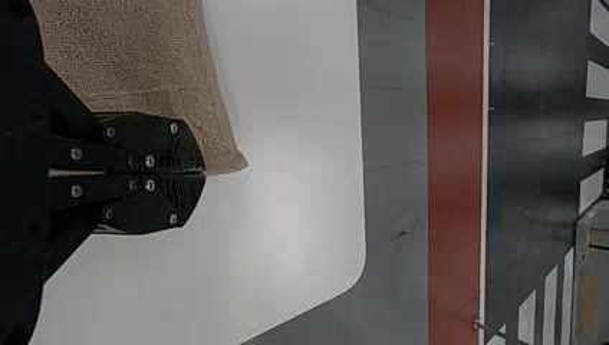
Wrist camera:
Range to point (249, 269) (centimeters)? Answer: The camera sees point (249, 269) at a depth of 29.5 centimeters.
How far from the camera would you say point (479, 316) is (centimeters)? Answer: The z-distance from the camera to point (479, 316) is 265.2 centimeters.
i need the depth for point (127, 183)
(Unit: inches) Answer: The z-distance from the camera to point (127, 183) is 6.1 inches.
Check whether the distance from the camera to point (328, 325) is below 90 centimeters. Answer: no
